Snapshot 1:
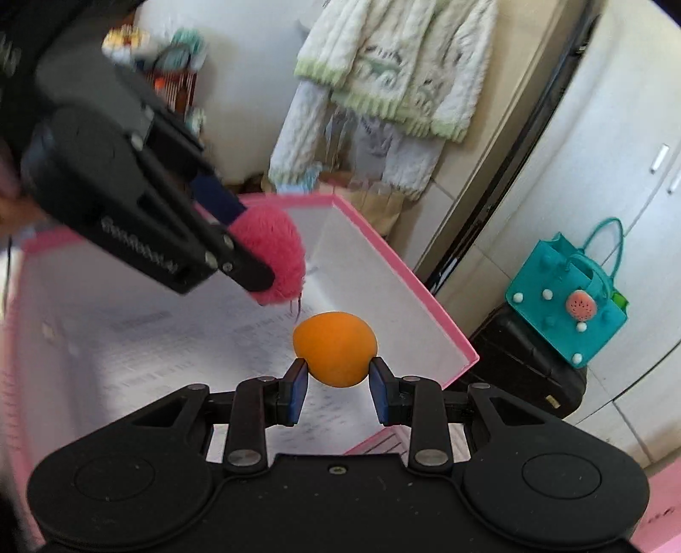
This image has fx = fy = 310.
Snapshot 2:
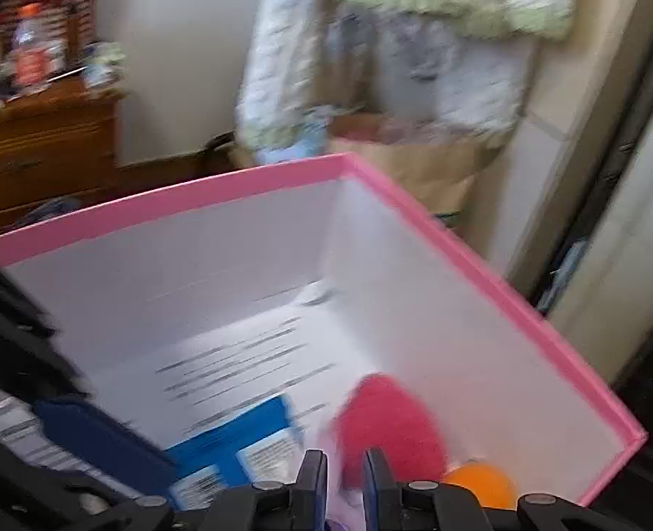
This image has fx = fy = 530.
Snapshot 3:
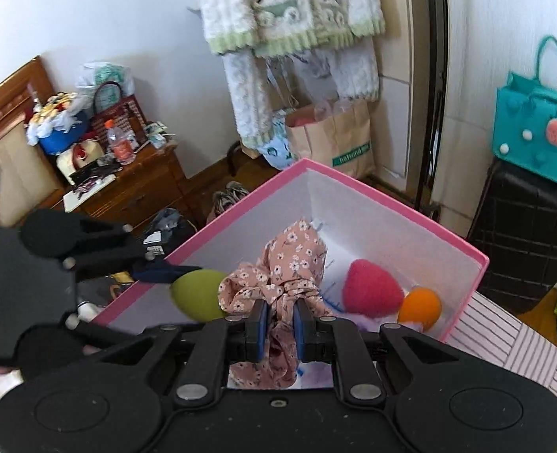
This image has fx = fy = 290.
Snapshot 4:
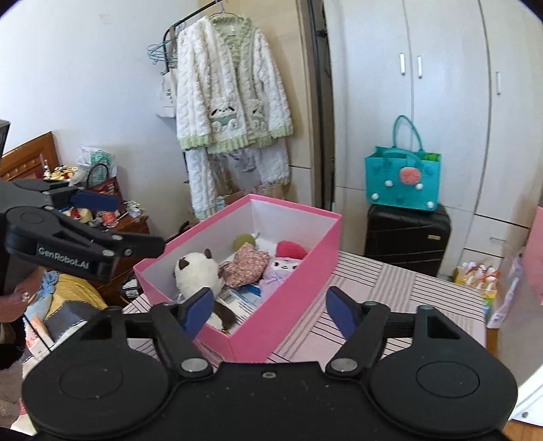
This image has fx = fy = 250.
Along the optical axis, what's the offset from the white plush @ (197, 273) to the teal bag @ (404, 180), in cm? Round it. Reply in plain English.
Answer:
Roughly 45 centimeters.
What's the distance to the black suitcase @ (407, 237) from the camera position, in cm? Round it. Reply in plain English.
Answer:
88 centimeters, roughly.
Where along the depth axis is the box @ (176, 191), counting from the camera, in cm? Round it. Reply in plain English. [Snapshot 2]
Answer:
Approximately 24 centimeters.
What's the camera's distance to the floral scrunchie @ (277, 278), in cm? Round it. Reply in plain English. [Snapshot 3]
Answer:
About 15 centimeters.
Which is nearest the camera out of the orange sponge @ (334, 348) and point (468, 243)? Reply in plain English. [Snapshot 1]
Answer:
The orange sponge @ (334, 348) is closest.
